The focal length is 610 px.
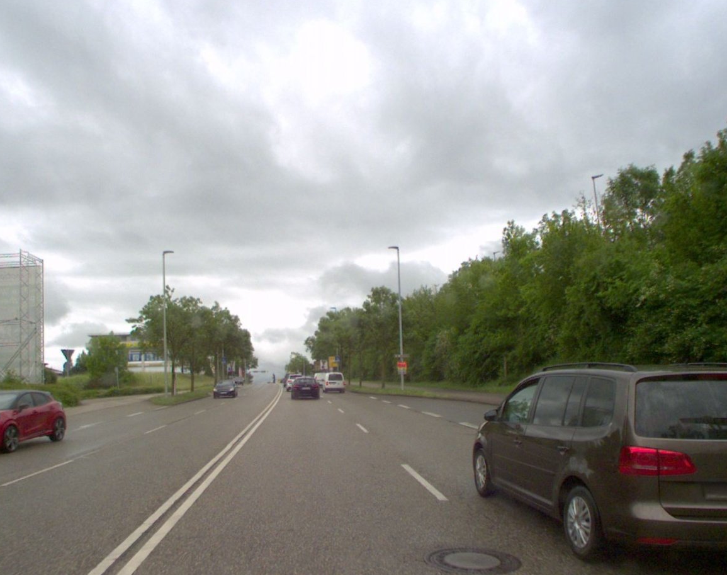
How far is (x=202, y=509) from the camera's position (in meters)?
6.57

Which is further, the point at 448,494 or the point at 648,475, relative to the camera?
the point at 448,494

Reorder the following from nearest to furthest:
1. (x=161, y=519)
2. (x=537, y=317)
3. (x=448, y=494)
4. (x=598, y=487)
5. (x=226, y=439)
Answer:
1. (x=598, y=487)
2. (x=161, y=519)
3. (x=448, y=494)
4. (x=226, y=439)
5. (x=537, y=317)

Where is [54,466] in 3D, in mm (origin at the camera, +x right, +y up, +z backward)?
(-5791, -3280, -10497)

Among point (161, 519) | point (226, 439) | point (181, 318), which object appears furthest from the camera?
point (181, 318)

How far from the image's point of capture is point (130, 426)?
19656 millimetres

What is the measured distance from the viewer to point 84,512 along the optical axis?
255 inches

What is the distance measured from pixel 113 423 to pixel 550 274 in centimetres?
2045

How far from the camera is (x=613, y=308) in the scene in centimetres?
2424

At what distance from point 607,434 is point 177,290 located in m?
45.6

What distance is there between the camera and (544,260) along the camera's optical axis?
31.8 metres

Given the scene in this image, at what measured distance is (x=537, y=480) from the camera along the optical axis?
5878mm

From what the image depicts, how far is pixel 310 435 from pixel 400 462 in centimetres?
513

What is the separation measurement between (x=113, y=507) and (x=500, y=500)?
4.55m

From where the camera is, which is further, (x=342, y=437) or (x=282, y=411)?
(x=282, y=411)

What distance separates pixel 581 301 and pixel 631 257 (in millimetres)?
3020

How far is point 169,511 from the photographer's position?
6388mm

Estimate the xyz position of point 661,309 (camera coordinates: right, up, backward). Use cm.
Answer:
(977, -86, -2165)

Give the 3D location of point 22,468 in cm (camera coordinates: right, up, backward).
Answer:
(-664, -345, -1086)

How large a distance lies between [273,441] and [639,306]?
50.4 feet

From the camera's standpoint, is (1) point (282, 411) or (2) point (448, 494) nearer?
(2) point (448, 494)

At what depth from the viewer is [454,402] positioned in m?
28.7

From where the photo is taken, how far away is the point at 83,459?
11383 mm
